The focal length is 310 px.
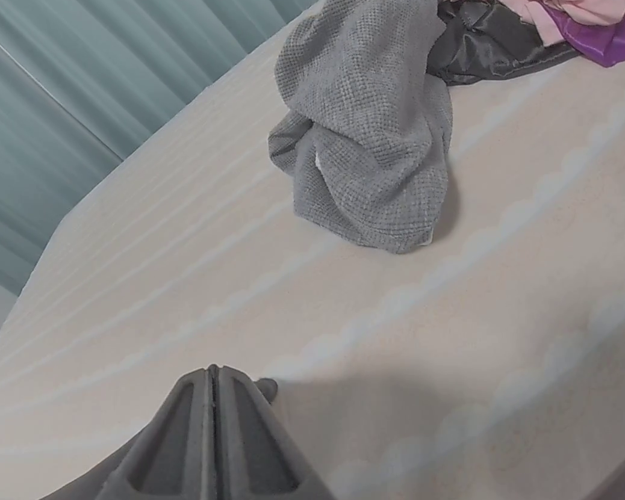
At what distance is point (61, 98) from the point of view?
1033mm

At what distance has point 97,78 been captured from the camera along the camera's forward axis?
3.404ft

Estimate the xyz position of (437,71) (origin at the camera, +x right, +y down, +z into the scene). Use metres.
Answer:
(0.124, -0.156, 0.265)

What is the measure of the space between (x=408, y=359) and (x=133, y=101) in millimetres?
1495

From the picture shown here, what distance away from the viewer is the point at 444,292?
18.4cm

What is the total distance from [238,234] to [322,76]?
0.595ft

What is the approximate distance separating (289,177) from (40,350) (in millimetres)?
547

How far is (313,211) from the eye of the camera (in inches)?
9.26

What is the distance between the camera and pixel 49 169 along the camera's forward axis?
1.25 metres

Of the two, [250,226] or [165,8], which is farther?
[165,8]

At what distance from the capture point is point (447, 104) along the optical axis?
0.850ft

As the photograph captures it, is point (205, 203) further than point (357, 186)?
Yes

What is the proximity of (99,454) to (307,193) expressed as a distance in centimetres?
30.5

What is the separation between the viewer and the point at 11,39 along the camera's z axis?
762mm

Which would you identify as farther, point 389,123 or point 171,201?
point 171,201

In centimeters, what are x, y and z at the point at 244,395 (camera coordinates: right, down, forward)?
(-1.6, 3.9, 8.0)

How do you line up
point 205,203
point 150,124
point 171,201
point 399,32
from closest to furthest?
1. point 399,32
2. point 205,203
3. point 171,201
4. point 150,124

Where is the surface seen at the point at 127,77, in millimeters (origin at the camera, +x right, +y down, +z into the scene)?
(-785, -774, 1082)

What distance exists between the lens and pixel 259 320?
9.38 inches

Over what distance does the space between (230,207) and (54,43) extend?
1411mm

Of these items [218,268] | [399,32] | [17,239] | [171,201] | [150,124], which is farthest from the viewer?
[17,239]

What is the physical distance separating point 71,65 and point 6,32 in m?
0.39

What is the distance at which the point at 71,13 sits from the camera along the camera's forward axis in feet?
2.68
